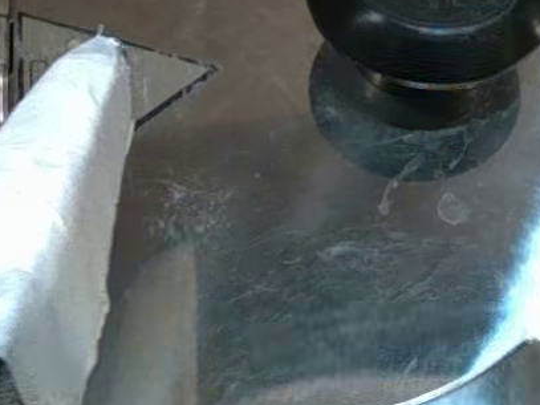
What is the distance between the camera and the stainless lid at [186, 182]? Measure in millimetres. 150 mm
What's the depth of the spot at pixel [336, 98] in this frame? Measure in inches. 6.2 in
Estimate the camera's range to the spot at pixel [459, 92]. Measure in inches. 6.0 in
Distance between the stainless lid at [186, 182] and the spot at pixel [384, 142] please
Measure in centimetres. 3.5 cm
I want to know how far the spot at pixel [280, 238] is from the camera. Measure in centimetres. 14.1 cm
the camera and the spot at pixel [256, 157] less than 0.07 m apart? no
